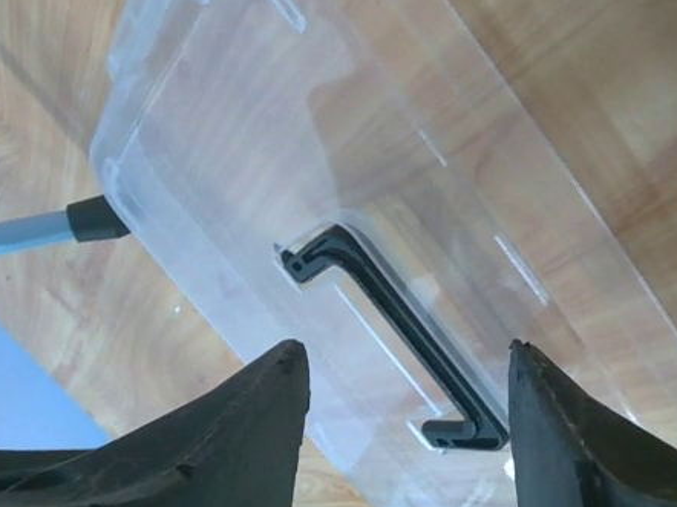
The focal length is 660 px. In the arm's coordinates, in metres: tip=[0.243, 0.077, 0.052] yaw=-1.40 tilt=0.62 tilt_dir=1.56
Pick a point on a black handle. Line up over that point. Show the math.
Black handle: pixel (474, 432)
Spot straight below the gripper: (495, 255)
Gap right in the picture ≈ 0.004 m
Gap up in the picture ≈ -0.064 m
Picture right, in the arm's axes = (cos(yaw), sin(yaw)) = (cos(-1.40), sin(-1.40)) = (0.170, -0.985)
Picture up, in the arm's axes = (-sin(yaw), cos(yaw)) = (0.985, 0.170)
Move = gap right × picture right + gap up × picture up = 0.004 × (0.170, -0.985) + (-0.064) × (0.985, 0.170) = (-0.062, -0.015) m
Target = tip + move = (0.243, 0.077) + (-0.062, -0.015) = (0.181, 0.062) m
Length of the move = √((-0.062)² + (-0.015)²) = 0.064 m
Lined up to begin with (within 0.02 m)? 0.064 ≥ 0.02, so no
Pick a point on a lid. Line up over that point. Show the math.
Lid: pixel (346, 195)
Spot straight below the gripper: (495, 255)
Gap right in the picture ≈ -0.051 m
Gap up in the picture ≈ -0.002 m
Picture right, in the arm's axes = (cos(yaw), sin(yaw)) = (cos(-1.40), sin(-1.40)) = (0.170, -0.985)
Picture up, in the arm's axes = (-sin(yaw), cos(yaw)) = (0.985, 0.170)
Move = gap right × picture right + gap up × picture up = -0.051 × (0.170, -0.985) + (-0.002) × (0.985, 0.170) = (-0.011, 0.050) m
Target = tip + move = (0.243, 0.077) + (-0.011, 0.050) = (0.232, 0.127) m
Length of the move = √((-0.011)² + 0.050²) = 0.051 m
Lined up to begin with (within 0.02 m)? 0.051 ≥ 0.02, so no
